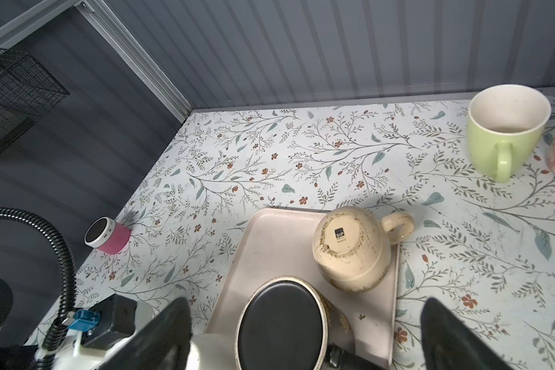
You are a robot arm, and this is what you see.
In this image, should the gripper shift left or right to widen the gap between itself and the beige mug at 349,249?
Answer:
Left.
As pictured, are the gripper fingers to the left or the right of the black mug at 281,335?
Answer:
Right.
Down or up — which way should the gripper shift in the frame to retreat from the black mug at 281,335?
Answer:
Up.
